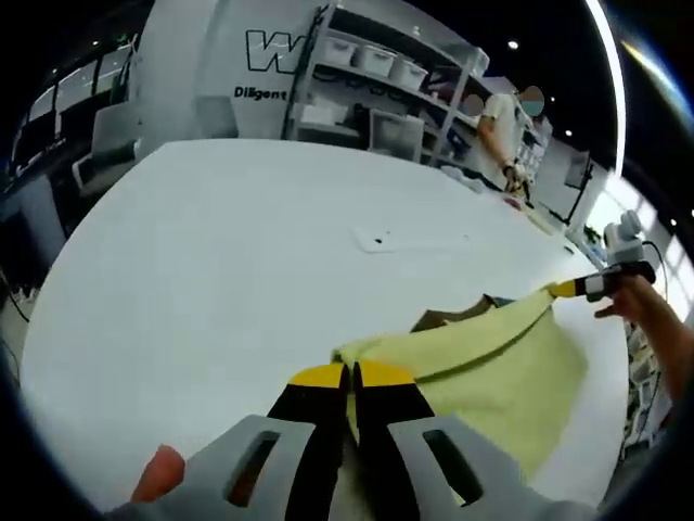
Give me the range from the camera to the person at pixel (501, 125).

39.2 inches.

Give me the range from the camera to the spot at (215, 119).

45.6 inches.

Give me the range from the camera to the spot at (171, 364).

4.4 inches.

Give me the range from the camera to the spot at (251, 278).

7.8 inches.

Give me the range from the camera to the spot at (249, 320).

6.5 inches.

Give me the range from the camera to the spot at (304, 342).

6.5 inches.

